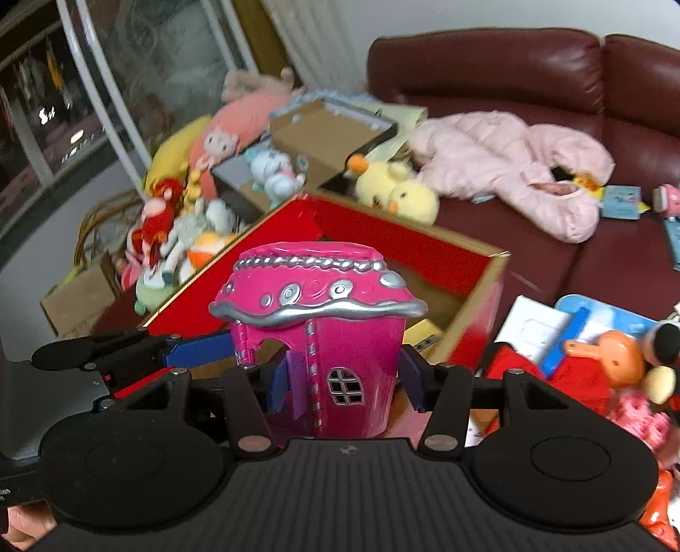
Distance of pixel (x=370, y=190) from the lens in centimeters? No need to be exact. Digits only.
68
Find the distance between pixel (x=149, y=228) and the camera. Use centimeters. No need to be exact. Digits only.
75
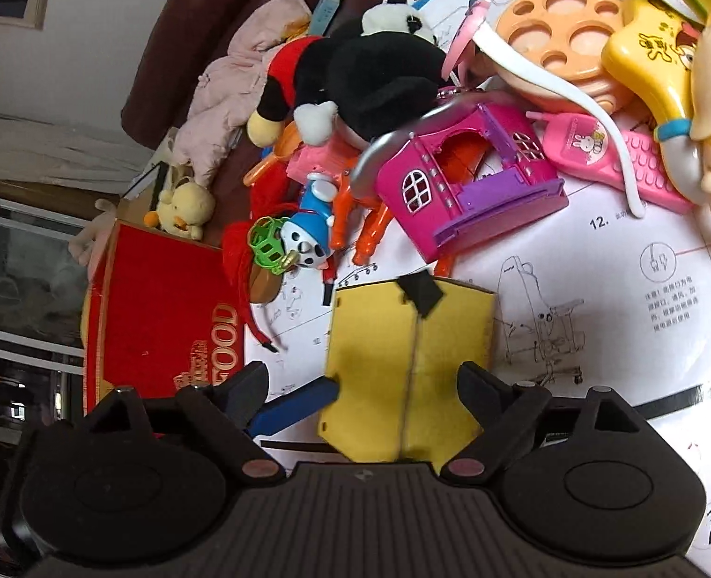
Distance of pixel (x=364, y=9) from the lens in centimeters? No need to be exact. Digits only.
49
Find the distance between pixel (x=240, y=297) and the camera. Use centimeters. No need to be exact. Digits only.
42
